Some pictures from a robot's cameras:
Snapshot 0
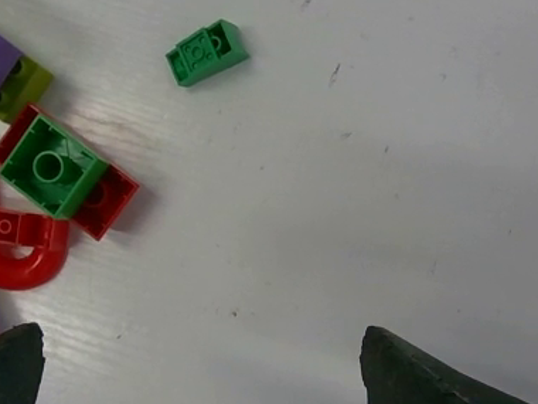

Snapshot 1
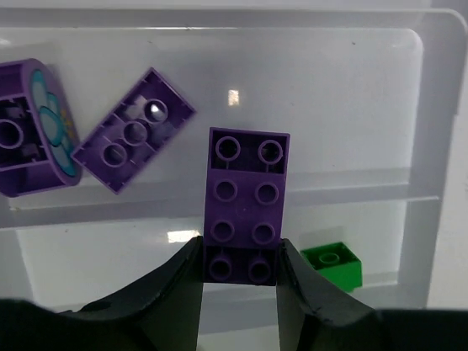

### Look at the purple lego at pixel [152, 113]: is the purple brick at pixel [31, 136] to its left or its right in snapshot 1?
Left

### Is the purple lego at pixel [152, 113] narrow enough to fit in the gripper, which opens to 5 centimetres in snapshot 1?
Yes

